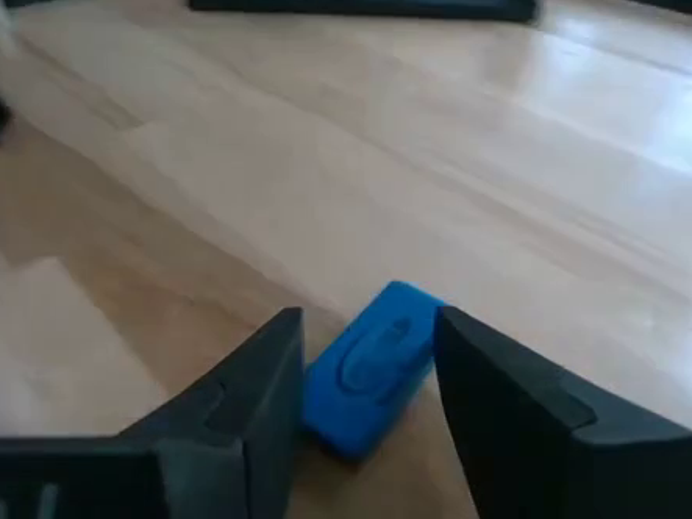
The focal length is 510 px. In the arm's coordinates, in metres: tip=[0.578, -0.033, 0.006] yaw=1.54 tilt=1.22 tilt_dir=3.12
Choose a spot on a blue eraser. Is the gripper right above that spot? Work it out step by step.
Blue eraser: pixel (369, 366)
Where the gripper would land: (378, 331)
Gap right in the picture ≈ -0.003 m
Gap up in the picture ≈ -0.009 m
Picture right, in the arm's axes = (cos(yaw), sin(yaw)) = (cos(1.54), sin(1.54)) = (0.031, 1.000)
Picture up, in the arm's axes = (-sin(yaw), cos(yaw)) = (-1.000, 0.031)
Move = gap right × picture right + gap up × picture up = -0.003 × (0.031, 1.000) + (-0.009) × (-1.000, 0.031) = (0.009, -0.003) m
Goal = tip + move = (0.578, -0.033) + (0.009, -0.003) = (0.587, -0.036) m
Length of the move = √(0.009² + (-0.003)²) = 0.009 m
Lined up (within 0.02 m)? 0.009 < 0.02, so yes
